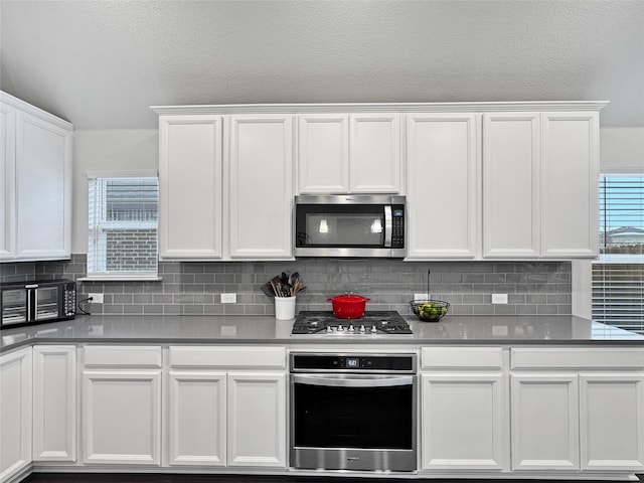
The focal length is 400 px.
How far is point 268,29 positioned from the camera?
2.58 meters

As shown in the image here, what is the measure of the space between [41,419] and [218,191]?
1.83m

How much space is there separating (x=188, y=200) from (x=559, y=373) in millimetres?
2708

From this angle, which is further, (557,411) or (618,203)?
(618,203)

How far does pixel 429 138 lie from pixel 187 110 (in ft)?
5.72

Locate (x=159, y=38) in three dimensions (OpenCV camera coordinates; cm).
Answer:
(-107, -134, 264)

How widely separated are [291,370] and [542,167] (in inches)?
87.0

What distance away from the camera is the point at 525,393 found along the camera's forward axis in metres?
2.49

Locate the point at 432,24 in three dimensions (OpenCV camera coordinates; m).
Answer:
(0.70, -1.38, 2.54)

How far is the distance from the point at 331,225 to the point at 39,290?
213cm

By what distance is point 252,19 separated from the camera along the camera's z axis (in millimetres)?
2535

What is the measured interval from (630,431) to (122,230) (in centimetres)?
391

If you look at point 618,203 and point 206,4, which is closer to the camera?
point 206,4

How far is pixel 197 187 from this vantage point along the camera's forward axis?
2879 millimetres

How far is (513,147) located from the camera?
9.26ft

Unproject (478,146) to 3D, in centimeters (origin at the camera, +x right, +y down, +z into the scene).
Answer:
(111, -67, 283)

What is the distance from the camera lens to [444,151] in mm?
2840

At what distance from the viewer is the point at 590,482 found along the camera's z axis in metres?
2.53

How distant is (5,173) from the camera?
265 centimetres

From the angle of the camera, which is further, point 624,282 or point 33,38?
point 624,282

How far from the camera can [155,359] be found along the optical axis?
2.52 meters
